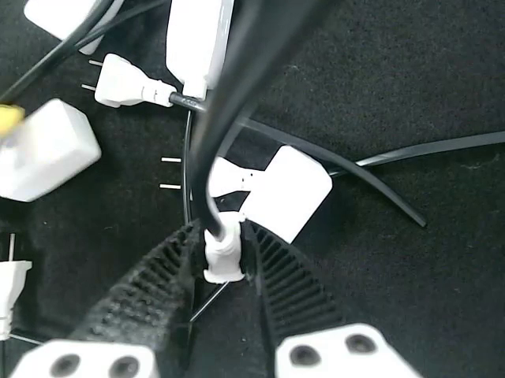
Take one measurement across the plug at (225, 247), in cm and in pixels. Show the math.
Real size ≈ 1.2 cm
Endpoints: (204, 249), (240, 246)
Apparent size = √((240 − 204)² + (249 − 246)²) = 36 px
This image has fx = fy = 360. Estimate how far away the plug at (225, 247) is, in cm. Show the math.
Distance = focal length × real size / apparent size = 360 × 1.2 / 36 = 12.0 cm
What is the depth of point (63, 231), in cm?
18.6
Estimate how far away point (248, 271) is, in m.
0.119
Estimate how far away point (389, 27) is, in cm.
16.4
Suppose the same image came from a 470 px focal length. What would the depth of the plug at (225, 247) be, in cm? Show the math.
Distance = focal length × real size / apparent size = 470 × 1.2 / 36 = 15.7 cm
